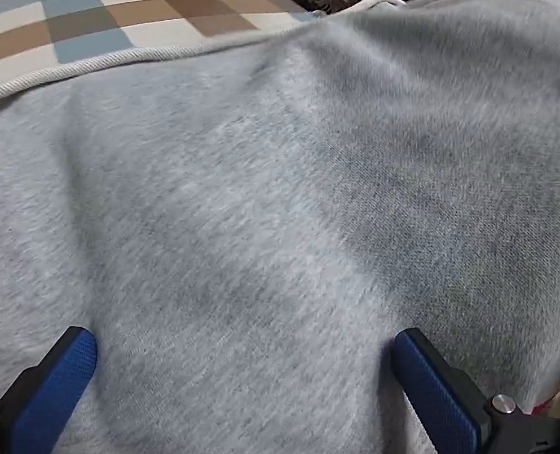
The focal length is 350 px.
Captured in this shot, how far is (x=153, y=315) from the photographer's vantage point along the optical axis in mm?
99

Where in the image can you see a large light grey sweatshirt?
(220,199)

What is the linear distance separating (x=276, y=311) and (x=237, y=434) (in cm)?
3.9

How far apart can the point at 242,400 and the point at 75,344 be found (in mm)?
51

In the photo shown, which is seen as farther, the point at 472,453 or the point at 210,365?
the point at 210,365

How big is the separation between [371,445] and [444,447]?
3.1cm

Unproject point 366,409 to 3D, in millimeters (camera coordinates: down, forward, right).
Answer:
(57, 96, 29)

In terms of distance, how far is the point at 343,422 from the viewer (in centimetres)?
9.3

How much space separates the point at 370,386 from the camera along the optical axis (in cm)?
9.9

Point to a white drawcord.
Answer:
[29,83]

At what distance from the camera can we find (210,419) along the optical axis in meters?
0.087

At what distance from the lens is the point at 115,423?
0.084m

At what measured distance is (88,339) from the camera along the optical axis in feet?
0.296

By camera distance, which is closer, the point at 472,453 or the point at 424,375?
the point at 472,453

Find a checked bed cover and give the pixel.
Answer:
(86, 13)

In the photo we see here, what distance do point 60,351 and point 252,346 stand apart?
56 mm

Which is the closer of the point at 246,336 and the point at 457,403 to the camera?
the point at 457,403

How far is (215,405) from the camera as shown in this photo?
8.9cm

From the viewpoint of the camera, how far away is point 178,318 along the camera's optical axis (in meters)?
0.099

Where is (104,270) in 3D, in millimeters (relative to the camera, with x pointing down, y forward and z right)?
(15, 107, -59)
